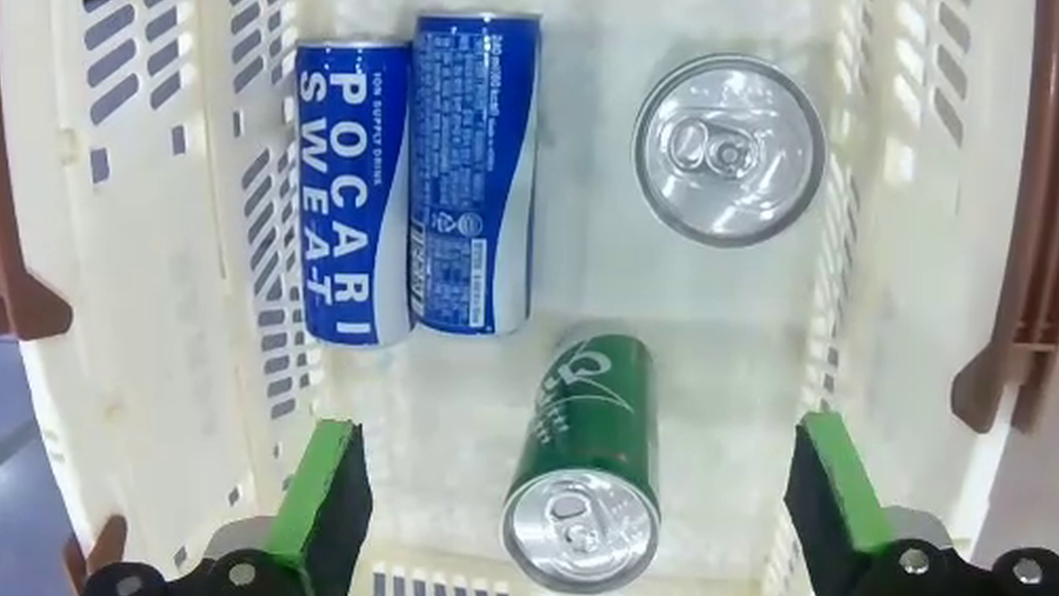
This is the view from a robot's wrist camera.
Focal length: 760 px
A gripper closing on the green can near (588,458) needs an opening of about 5 centimeters.
The distance between the lens and the green can near (588,458) is 24 centimeters.
